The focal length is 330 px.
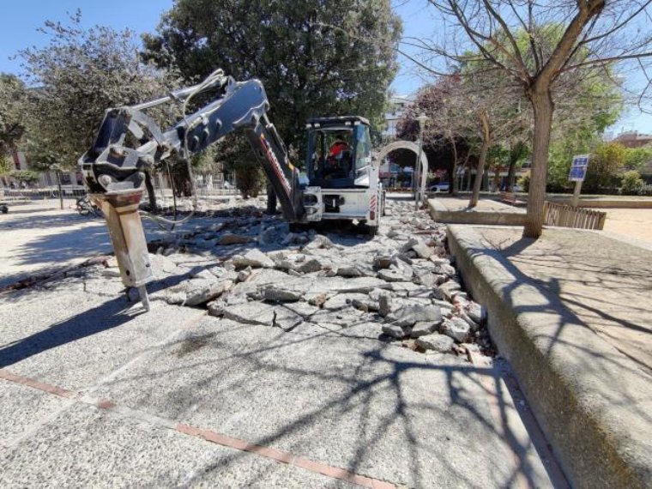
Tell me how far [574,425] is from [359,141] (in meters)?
6.89

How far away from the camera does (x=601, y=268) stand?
414 centimetres

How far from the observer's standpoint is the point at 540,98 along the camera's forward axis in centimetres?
536

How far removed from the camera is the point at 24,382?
2.58 m

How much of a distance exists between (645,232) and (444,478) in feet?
39.0

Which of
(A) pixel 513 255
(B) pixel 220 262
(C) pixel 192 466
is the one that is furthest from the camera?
(B) pixel 220 262

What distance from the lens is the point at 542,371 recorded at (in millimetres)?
2062

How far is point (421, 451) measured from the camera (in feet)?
6.19

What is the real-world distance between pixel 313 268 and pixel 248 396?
2926 millimetres

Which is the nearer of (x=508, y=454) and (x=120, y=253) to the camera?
(x=508, y=454)

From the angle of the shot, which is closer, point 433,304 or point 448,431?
point 448,431

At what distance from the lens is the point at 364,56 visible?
1095 cm

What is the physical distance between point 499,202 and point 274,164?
13.6 meters

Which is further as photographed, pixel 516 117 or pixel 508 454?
pixel 516 117

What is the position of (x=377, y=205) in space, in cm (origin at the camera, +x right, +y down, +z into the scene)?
(118, -89, 758)

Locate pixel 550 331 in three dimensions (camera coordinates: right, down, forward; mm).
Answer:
(1502, 583, 2236)

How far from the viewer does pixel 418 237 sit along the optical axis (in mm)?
8266

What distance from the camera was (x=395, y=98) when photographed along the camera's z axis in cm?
1344

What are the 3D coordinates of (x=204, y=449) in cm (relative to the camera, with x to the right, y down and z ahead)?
(-69, 117, 190)

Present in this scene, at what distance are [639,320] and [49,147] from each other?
16.3 meters

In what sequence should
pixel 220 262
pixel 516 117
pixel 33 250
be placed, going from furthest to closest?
1. pixel 516 117
2. pixel 33 250
3. pixel 220 262

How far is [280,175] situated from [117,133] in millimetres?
3883

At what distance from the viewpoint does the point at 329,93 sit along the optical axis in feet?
36.6
